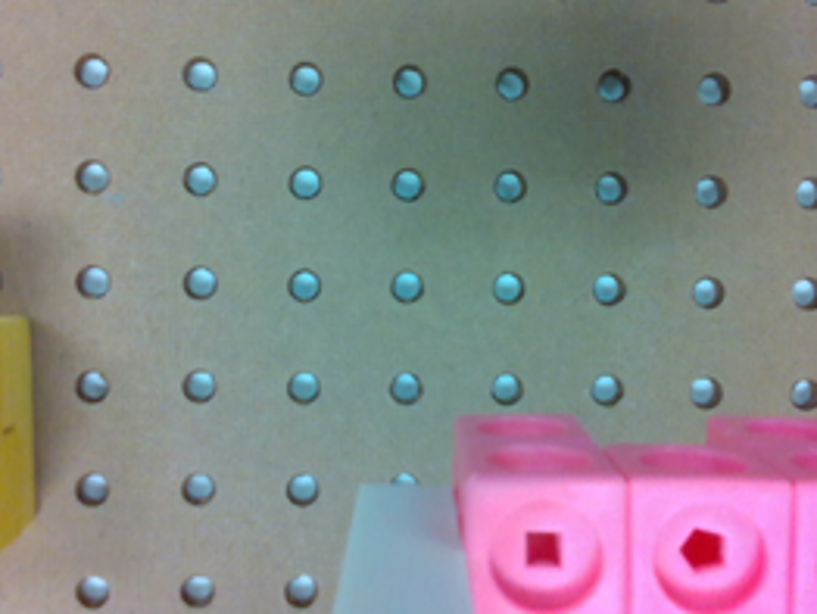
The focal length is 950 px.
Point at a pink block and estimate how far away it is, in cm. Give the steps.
Location: (709, 509)
Edge pixels: (631, 542), (787, 542)
Size in the image = 787 - 631 = 156 px
True size ~ 1.8 cm
Depth = focal length * true size / size in the image = 950 * 1.8 / 156 = 11.0 cm
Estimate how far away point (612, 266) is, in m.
0.240
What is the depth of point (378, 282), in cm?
23.7
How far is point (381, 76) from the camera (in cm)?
23.5
